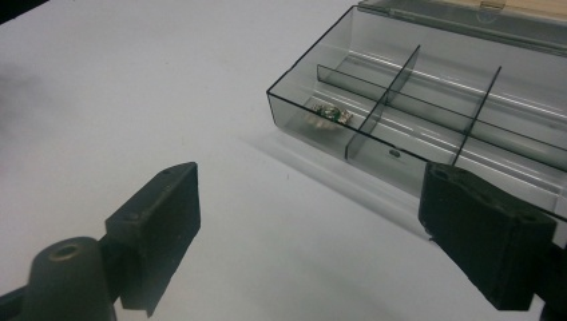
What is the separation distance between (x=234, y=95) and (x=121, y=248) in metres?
0.214

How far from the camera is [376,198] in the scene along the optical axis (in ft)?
0.623

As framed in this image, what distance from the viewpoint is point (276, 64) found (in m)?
0.282

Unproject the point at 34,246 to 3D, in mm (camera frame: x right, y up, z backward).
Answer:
(-170, -59, -198)

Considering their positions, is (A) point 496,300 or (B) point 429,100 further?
(B) point 429,100

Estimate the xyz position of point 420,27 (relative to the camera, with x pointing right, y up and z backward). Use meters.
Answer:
(0.108, 0.104, -0.227)

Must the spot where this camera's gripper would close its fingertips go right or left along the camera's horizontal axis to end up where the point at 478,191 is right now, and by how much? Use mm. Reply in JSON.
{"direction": "right", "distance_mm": 42}

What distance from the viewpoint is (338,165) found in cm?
20.8

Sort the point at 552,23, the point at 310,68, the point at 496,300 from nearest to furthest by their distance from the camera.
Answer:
the point at 496,300 < the point at 310,68 < the point at 552,23

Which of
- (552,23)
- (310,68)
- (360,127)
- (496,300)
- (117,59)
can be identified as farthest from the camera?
(117,59)

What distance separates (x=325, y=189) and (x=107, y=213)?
0.510 feet

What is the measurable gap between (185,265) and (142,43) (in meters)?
0.273

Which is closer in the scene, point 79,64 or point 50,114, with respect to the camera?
point 50,114

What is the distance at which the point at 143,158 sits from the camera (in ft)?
0.762

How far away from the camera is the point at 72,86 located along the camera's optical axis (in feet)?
0.989

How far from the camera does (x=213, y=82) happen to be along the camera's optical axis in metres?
0.278

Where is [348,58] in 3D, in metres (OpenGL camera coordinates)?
(0.061, 0.095, -0.271)

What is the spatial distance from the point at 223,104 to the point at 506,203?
0.225m

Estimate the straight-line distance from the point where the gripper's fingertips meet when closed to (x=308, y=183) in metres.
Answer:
0.090

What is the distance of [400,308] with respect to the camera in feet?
0.500

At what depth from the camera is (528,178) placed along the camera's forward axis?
0.595ft

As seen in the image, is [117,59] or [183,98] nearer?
[183,98]

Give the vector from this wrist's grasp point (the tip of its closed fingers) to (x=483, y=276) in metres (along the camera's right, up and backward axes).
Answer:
(0.041, -0.022, 0.041)

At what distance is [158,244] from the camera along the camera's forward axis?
0.071 metres

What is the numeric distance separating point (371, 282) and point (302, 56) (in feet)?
0.509

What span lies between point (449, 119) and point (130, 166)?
0.813ft

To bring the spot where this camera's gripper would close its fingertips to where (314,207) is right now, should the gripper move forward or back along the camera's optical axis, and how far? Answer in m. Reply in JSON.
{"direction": "forward", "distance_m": 0.079}
